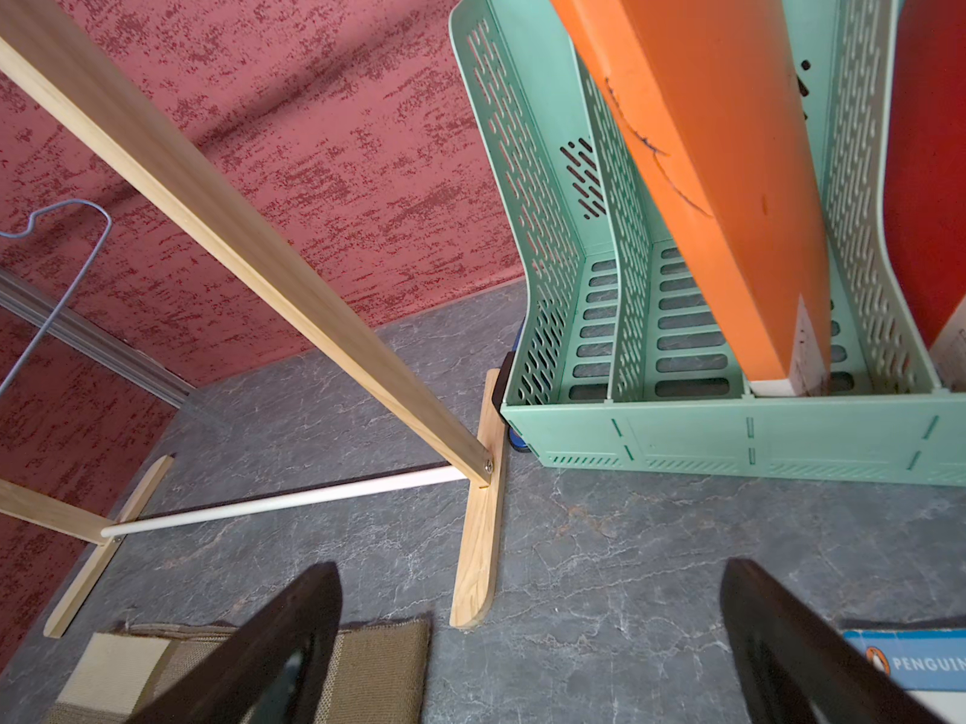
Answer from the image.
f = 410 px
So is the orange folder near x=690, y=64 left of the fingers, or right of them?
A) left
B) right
B) right
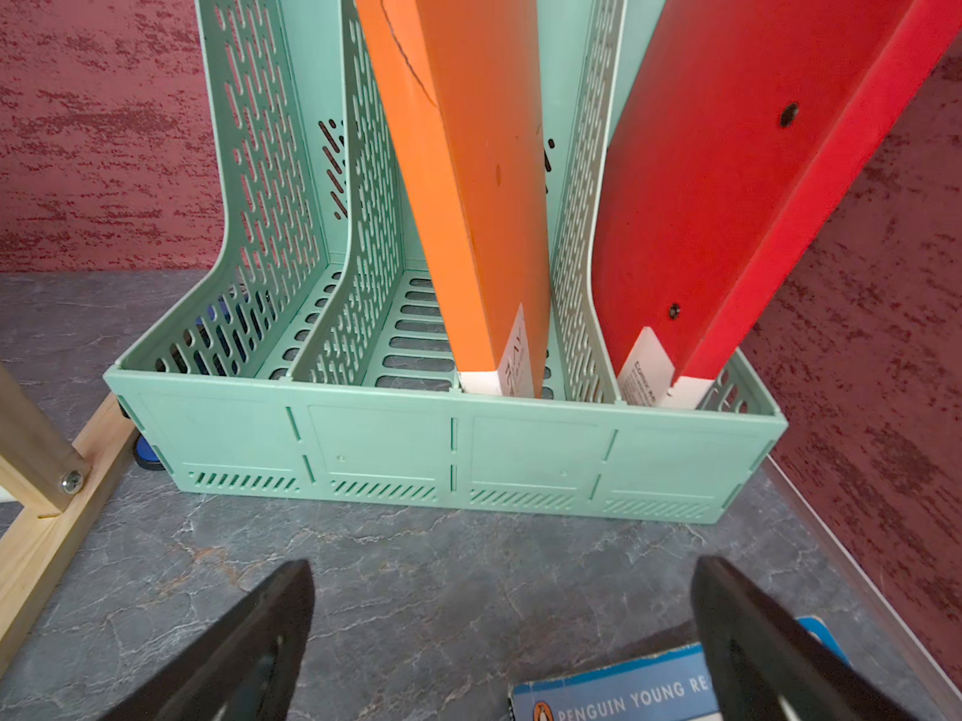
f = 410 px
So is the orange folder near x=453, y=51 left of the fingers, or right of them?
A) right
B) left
B) left
